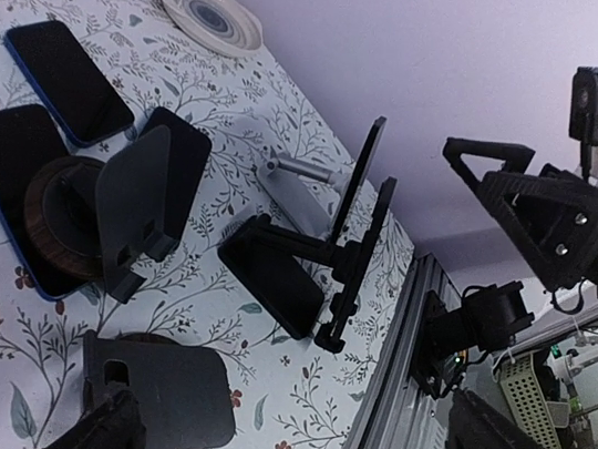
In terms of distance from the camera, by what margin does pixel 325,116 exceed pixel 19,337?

Relative to the camera, pixel 325,116 is deeper than pixel 19,337 by 508 mm.

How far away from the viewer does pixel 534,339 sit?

The camera is separated from pixel 534,339 by 666 mm.

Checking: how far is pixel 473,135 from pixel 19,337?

The direct distance between pixel 473,135 and pixel 19,337 works out to 655 mm.

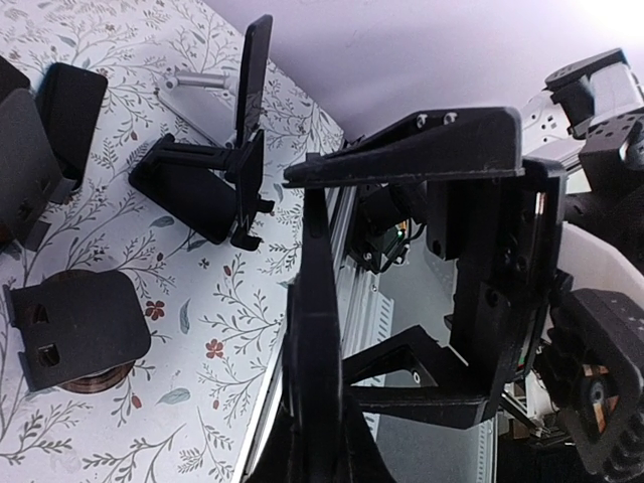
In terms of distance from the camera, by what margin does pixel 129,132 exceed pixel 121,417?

Relative to the camera, pixel 129,132 is deeper than pixel 121,417 by 101 mm.

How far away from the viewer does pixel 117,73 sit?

The camera is separated from pixel 117,73 by 311 mm.

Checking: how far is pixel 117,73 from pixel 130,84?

The direct distance between pixel 117,73 and pixel 130,84 works out to 21 mm.

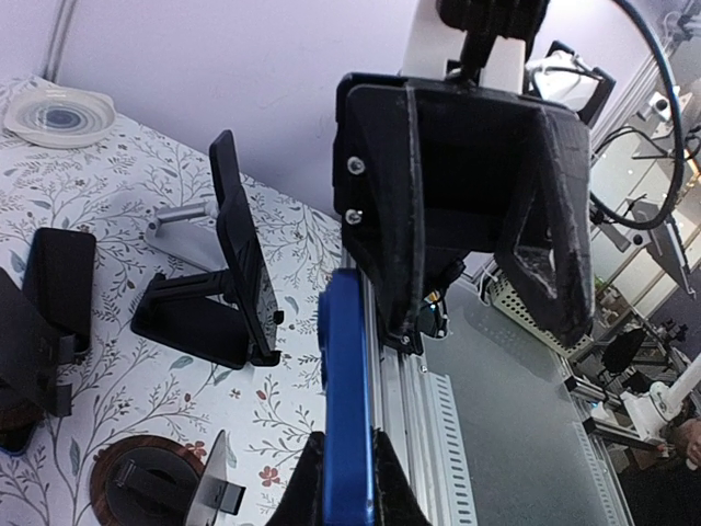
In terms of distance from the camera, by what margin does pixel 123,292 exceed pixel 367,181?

Relative to the camera, pixel 123,292 is deeper than pixel 367,181 by 182 mm.

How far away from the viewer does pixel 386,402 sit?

The camera is separated from pixel 386,402 by 393 mm.

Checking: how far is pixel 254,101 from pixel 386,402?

The direct distance between pixel 254,101 and pixel 386,402 works out to 516 mm.

